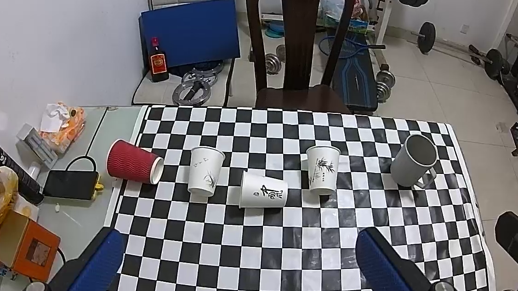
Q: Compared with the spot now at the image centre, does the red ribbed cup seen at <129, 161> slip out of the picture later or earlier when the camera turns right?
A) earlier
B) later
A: A
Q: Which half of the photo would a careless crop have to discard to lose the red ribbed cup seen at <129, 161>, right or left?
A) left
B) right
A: A
